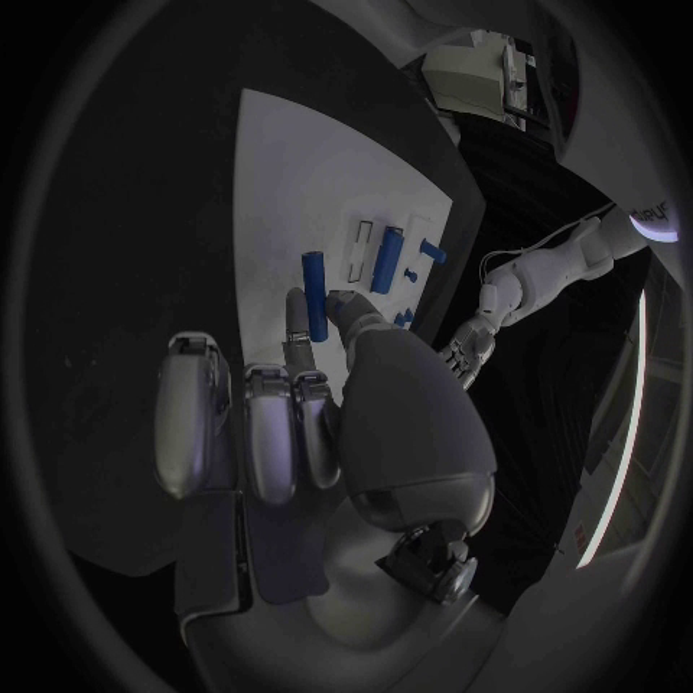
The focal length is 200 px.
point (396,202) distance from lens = 21.4 cm
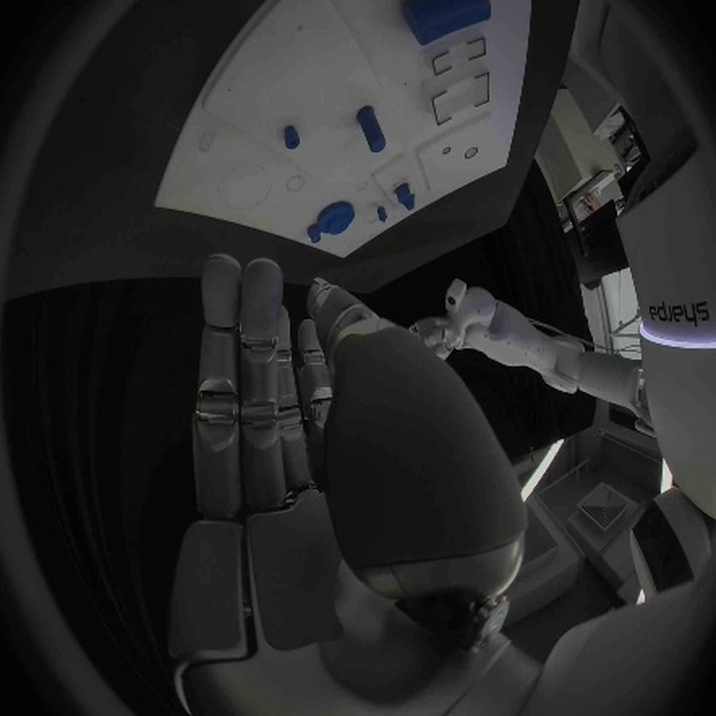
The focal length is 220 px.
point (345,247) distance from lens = 44.3 cm
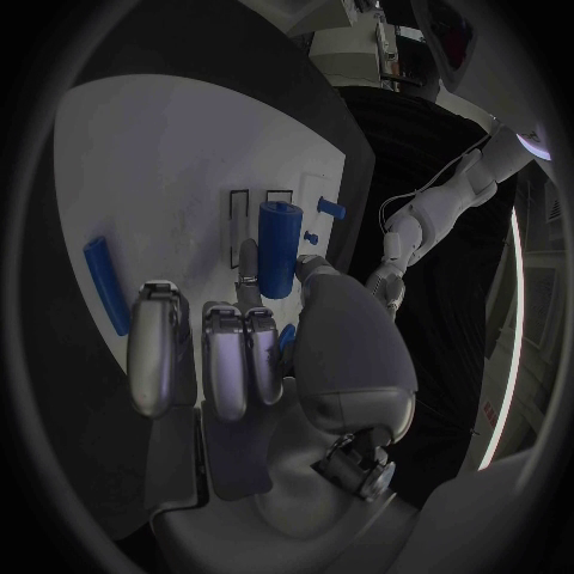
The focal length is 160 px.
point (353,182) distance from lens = 37.7 cm
